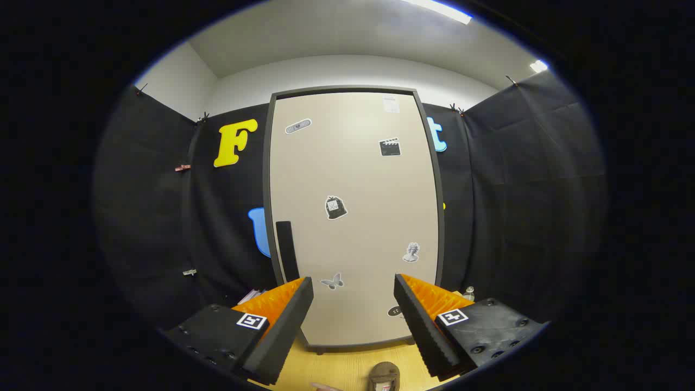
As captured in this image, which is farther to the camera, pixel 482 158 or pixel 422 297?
pixel 482 158

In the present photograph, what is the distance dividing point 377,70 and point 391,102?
42.98 inches

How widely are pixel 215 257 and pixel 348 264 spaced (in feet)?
2.803

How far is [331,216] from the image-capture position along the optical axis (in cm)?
36.7

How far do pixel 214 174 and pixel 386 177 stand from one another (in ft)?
3.182

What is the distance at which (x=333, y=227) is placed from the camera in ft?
1.199

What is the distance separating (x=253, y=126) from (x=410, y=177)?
972 mm

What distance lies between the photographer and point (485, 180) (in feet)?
2.776

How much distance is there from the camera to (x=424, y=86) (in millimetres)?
1027

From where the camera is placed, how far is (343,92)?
15.30 inches

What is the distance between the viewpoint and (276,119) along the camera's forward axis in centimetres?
37.7

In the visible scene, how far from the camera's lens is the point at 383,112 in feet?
1.276

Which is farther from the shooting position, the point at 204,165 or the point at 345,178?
the point at 204,165

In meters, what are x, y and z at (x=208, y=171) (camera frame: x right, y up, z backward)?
(-0.844, 0.208, -0.787)

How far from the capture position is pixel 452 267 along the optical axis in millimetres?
952

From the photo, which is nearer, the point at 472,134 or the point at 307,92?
the point at 307,92

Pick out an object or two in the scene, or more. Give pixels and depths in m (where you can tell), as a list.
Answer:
- brownish shoe [384, 376]
- cabinet door [358, 184]: 0.374 m
- light wooden floor [336, 364]
- ceiling light [445, 10]
- dark vertical handle [286, 250]: 0.356 m
- tall pale shoe cabinet [353, 217]: 0.369 m

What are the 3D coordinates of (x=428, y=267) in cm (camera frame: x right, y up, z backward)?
(18.4, -17.8, -37.1)
